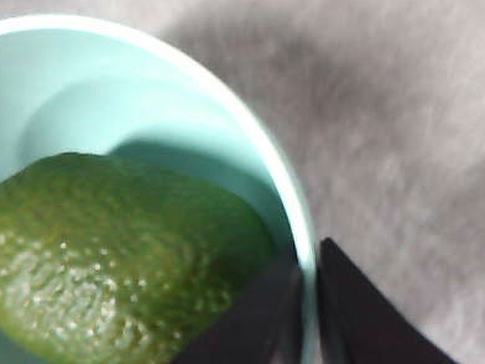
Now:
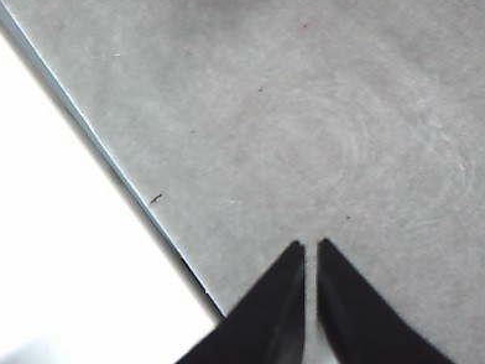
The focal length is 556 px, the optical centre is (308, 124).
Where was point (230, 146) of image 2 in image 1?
hidden
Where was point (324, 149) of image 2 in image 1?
hidden
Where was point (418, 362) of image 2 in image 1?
on the gripper
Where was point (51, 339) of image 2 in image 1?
out of view
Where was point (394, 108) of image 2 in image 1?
[341, 170]
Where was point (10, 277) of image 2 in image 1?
out of view
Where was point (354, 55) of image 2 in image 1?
[269, 48]
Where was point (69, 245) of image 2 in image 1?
out of view
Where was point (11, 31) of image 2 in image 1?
out of view
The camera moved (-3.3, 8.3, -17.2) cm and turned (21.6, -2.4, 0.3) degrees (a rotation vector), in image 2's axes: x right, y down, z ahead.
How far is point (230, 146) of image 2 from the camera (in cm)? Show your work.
Match in image 1: hidden, so can't triangulate
Depth ~ 33.7 cm
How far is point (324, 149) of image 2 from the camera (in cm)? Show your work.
Match in image 1: hidden, so can't triangulate
Depth ~ 32.2 cm
